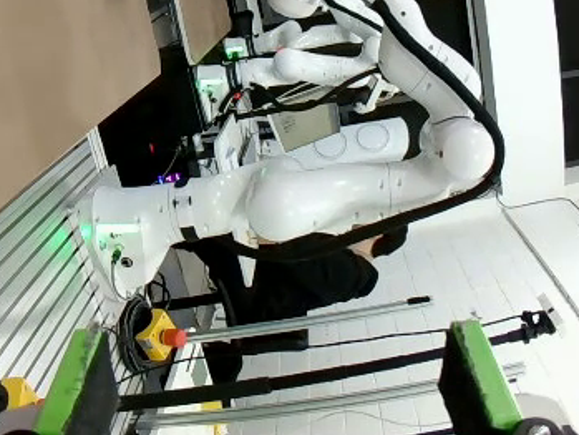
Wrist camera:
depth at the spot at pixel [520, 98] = 15.3 feet
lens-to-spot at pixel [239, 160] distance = 8.2 feet
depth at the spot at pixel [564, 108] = 16.2 feet
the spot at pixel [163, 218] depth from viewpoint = 3.4 feet
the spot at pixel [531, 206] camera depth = 16.3 feet
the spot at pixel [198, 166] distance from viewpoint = 6.8 feet
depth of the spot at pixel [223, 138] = 7.3 feet
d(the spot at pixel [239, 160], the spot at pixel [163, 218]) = 4.8 feet
